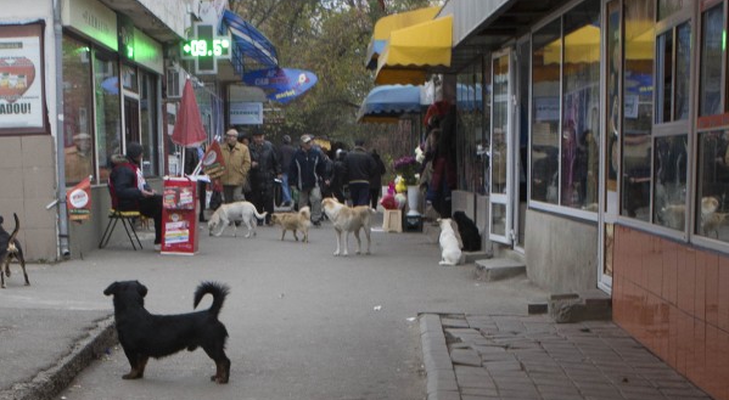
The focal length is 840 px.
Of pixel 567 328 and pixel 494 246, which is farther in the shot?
pixel 494 246

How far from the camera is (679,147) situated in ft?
18.7

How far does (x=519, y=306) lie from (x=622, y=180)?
1.97m

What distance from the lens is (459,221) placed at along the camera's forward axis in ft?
41.4

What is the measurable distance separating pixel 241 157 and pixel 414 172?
12.1 feet

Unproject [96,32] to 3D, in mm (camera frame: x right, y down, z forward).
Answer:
(-4085, -2562, 12681)

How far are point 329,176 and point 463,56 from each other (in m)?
7.07

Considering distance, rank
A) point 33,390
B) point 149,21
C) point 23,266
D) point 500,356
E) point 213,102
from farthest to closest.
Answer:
point 213,102 → point 149,21 → point 23,266 → point 500,356 → point 33,390

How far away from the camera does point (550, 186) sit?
958 cm

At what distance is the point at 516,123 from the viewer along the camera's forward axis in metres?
11.1

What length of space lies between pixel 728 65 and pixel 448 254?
7267 millimetres

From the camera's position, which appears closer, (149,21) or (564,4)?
(564,4)

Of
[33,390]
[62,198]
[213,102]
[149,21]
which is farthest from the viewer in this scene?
[213,102]

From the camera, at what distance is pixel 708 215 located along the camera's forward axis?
5121mm

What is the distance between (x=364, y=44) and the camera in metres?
30.1

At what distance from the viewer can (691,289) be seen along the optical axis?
5.19m

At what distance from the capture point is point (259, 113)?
32.0 m

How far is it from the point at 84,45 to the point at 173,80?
275 inches

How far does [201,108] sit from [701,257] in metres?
20.7

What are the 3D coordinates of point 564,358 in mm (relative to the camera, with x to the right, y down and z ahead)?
(1398, 1109, 6010)

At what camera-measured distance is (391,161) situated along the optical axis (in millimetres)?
36824

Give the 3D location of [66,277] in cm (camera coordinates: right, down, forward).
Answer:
(-353, 92, 990)

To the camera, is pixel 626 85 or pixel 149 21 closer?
pixel 626 85
